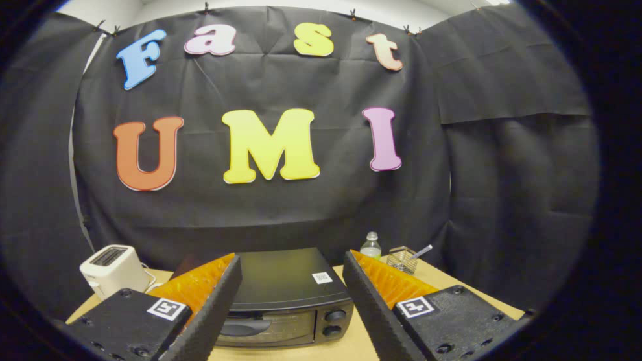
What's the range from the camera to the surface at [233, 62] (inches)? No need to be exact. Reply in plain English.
The distance between the lens and the surface at [233, 62] is 27 in.

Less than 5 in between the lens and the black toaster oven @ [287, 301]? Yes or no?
No.

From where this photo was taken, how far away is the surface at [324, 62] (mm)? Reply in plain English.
From the lens, the surface at [324, 62] is about 817 mm away.

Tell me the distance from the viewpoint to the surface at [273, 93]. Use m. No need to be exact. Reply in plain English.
The surface at [273, 93] lies at roughly 0.74 m from the camera.

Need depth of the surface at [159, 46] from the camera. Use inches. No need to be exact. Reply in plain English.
The camera sees the surface at [159, 46] at a depth of 22 in.

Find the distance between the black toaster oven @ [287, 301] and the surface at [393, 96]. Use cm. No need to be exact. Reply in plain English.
The estimated distance from the surface at [393, 96] to the black toaster oven @ [287, 301] is 99 cm.

